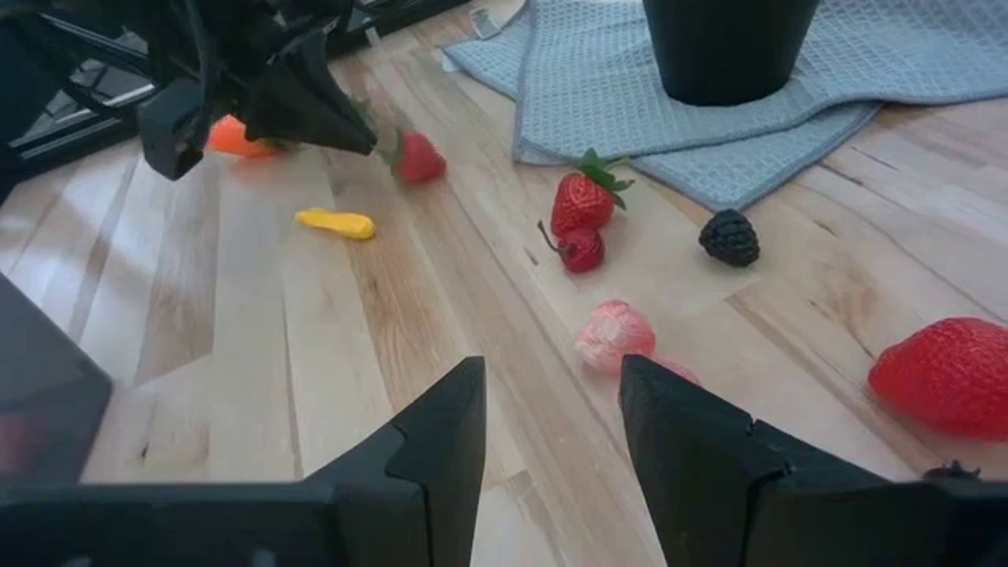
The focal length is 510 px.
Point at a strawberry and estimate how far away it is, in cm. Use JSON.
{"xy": [939, 375], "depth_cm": 16.0}
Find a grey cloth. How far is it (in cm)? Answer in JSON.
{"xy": [893, 49], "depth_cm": 31.6}
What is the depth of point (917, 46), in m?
0.313
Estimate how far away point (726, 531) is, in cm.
6.5
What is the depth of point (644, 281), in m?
0.247
